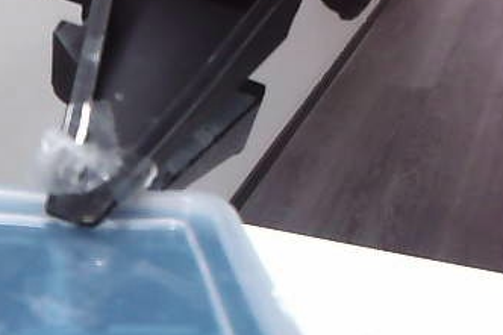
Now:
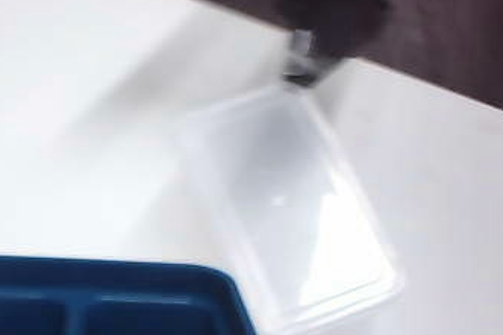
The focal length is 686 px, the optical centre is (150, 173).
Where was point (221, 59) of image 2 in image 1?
[296, 295]
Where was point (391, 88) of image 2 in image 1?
[463, 293]
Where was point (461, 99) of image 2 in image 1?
out of view
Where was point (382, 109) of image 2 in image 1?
[453, 323]
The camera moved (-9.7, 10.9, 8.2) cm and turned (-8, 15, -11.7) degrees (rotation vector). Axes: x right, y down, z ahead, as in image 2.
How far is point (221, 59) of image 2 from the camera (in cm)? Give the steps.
Match in image 1: (296, 295)
Lens distortion: small
Without the rotation = (296, 295) rotated by (8, -15, 11.7) degrees = (97, 205)
Shift in y = 205 − 59 = 146 px
Pixels from centre = 205 − 173 = 32 px
Depth = (focal length × move down − pixels from centre × move ahead) ÷ shift = (686 × 10.9 − 32 × 8.2) ÷ 146 = (7477.4 − 262.4) ÷ 146 = 7215 ÷ 146 = 49.4 cm
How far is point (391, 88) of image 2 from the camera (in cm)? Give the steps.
Match in image 1: (463, 293)
Lens distortion: small
Without the rotation = (463, 293) rotated by (8, -15, 11.7) degrees = (244, 229)
Shift in x = 244 − 391 = -147 px
Pixels from centre = 244 − 150 = 94 px
Depth = (focal length × move right − pixels from centre × move ahead) ÷ shift = (686 × (-9.7) − 94 × 8.2) ÷ (-147) = (-6654.2 − 770.8) ÷ (-147) = -7425 ÷ (-147) = 50.5 cm
